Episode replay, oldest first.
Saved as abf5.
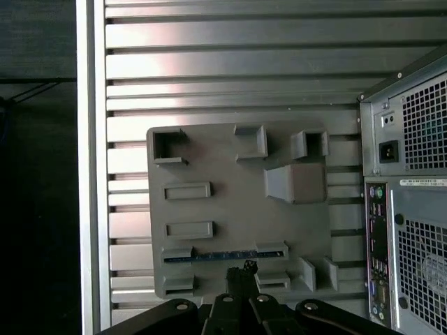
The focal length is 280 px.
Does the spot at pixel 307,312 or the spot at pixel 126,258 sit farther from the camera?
spot at pixel 126,258

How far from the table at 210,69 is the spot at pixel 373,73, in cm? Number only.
20.8

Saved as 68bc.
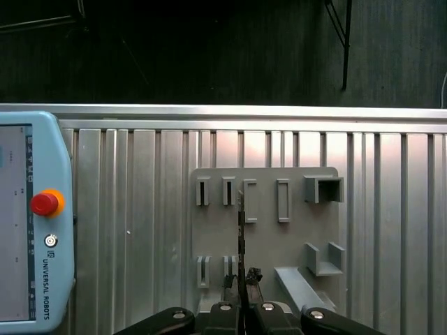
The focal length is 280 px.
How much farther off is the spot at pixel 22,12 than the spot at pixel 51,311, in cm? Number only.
83.6

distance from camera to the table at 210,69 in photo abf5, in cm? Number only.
34.8

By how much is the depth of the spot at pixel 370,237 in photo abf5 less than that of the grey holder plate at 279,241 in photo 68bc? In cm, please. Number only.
6.6

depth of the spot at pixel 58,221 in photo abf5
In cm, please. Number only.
113.2

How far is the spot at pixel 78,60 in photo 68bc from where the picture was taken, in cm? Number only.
121.9

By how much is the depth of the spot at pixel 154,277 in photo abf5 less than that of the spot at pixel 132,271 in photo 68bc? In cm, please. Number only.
6.2

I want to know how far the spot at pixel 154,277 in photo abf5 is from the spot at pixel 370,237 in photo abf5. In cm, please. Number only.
26.1

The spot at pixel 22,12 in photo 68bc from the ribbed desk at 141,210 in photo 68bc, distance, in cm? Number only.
132.9

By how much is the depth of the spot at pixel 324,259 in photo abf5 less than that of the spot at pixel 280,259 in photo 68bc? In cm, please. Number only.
6.4

